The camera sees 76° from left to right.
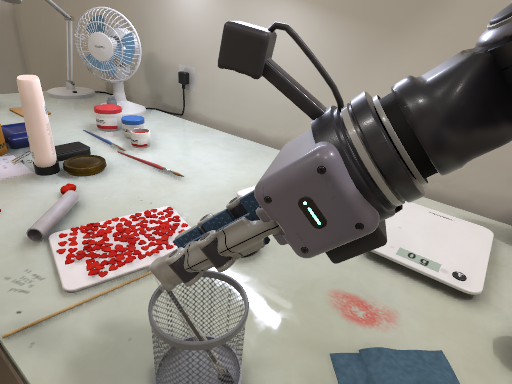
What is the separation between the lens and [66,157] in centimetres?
74.3

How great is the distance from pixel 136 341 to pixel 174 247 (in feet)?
0.517

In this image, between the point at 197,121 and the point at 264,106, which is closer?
the point at 264,106

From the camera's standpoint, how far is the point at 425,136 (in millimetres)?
146

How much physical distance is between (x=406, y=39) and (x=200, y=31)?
0.619 m

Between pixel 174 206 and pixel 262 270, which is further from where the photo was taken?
pixel 174 206

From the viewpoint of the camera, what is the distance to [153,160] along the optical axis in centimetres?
78.7

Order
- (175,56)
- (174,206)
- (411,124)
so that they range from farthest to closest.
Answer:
(175,56) → (174,206) → (411,124)

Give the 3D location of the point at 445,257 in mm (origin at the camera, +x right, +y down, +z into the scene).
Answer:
(288, 99, 500)

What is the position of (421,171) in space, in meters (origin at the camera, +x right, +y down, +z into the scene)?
(0.080, -0.010, 0.159)

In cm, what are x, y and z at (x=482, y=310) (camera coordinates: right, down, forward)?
(29.6, 15.5, 43.1)

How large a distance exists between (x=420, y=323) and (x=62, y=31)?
181.5 cm

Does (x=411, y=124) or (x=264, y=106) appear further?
(x=264, y=106)

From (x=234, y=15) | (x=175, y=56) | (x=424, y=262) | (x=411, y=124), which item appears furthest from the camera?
(x=175, y=56)

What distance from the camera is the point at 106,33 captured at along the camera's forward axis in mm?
966

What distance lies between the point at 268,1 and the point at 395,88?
32.65 inches

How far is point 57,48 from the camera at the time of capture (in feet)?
5.267

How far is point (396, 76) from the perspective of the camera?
28.63 inches

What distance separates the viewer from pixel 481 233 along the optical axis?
0.574 meters

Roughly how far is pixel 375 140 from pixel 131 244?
41.7 centimetres

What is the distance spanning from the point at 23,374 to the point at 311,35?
834 millimetres

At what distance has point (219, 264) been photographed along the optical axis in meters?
0.205

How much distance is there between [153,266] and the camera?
0.236 m
